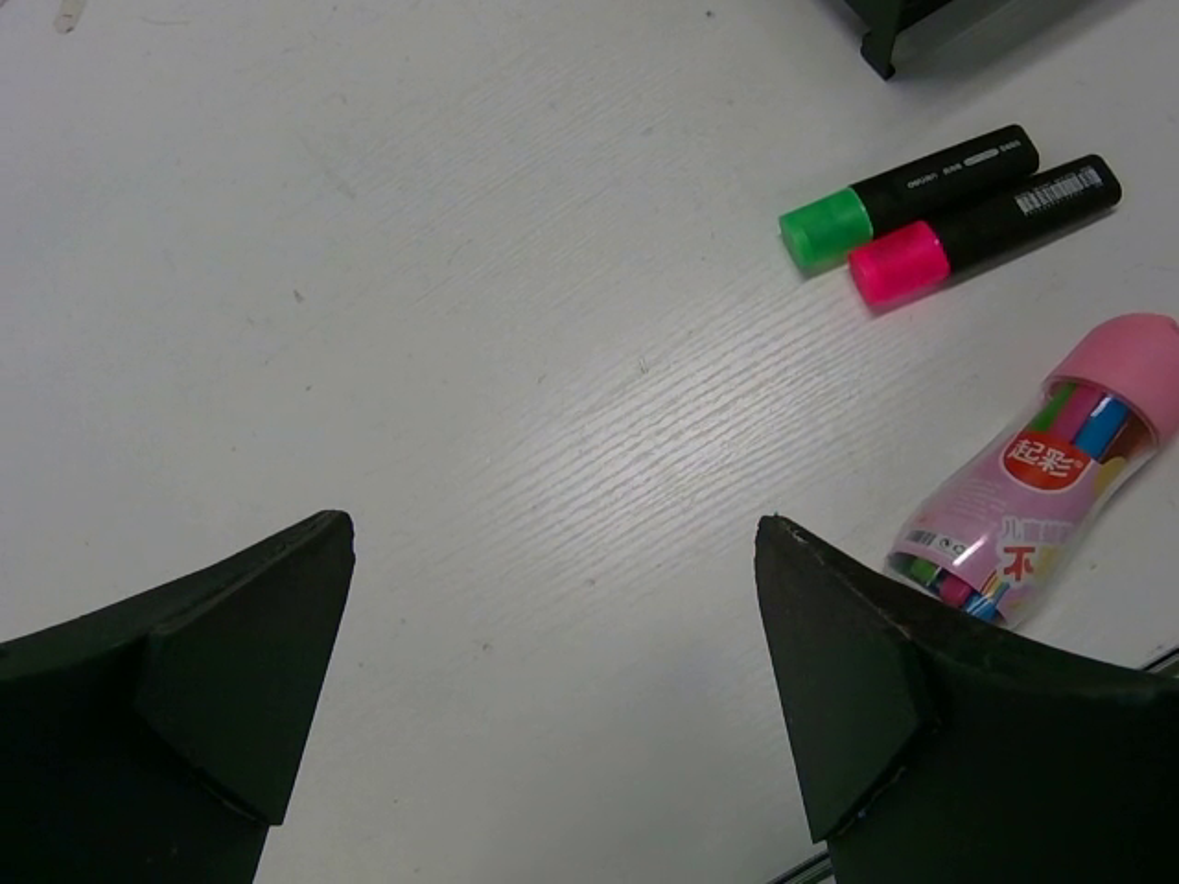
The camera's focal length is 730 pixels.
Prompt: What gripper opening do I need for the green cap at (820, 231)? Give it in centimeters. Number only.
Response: 3.5

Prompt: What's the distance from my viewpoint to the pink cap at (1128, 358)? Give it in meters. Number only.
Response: 0.245

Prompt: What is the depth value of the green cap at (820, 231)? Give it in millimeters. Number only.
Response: 306

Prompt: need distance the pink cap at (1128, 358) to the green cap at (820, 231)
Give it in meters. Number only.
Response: 0.122

